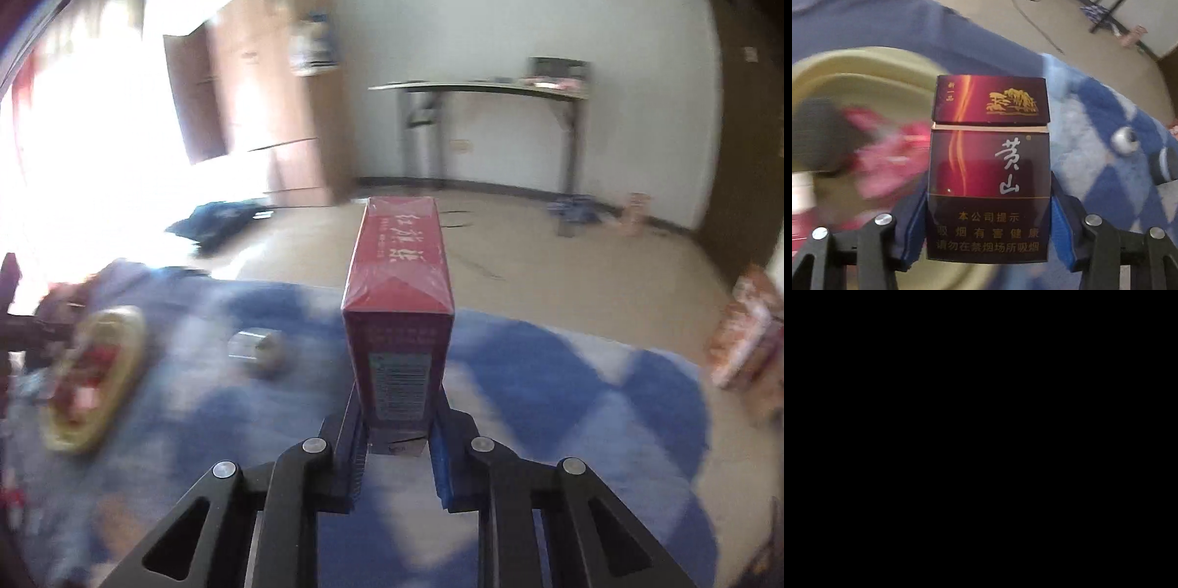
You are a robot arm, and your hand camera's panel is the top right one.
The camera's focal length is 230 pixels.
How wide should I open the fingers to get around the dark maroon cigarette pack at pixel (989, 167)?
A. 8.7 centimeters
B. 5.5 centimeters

B

